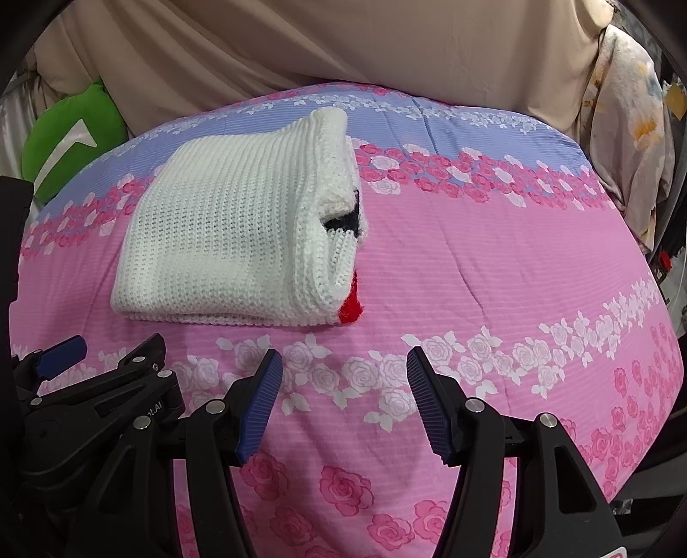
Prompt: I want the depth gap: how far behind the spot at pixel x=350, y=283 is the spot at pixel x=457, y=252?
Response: Measured from the camera, the spot at pixel x=457, y=252 sits behind the spot at pixel x=350, y=283 by 9.4 cm.

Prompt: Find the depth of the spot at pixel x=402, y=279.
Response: The distance between the camera and the spot at pixel x=402, y=279 comes out to 22.9 cm.

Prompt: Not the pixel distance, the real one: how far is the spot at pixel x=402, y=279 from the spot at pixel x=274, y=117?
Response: The estimated distance from the spot at pixel x=274, y=117 to the spot at pixel x=402, y=279 is 35.7 cm.

